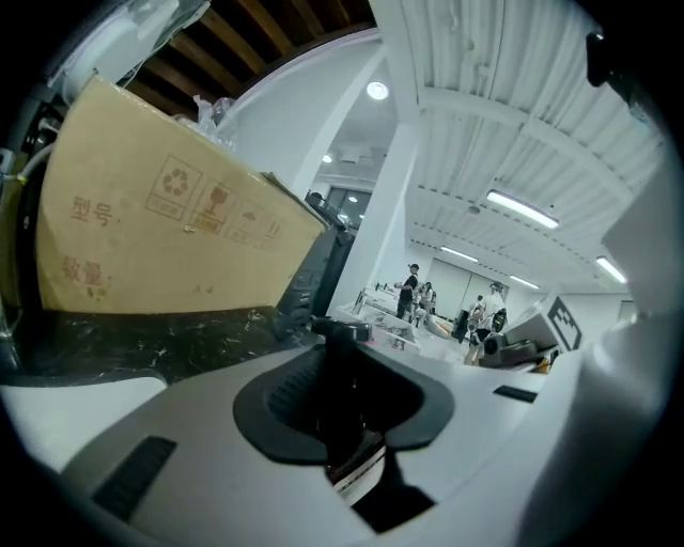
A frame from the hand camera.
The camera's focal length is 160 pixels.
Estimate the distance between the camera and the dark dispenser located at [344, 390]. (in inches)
3.6in.
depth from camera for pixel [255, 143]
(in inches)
28.8in.
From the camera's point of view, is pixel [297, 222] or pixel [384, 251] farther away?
Pixel [384, 251].
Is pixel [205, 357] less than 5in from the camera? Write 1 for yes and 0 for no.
0
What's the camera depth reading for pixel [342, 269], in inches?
57.4in.
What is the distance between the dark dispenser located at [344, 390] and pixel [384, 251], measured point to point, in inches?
52.7in.
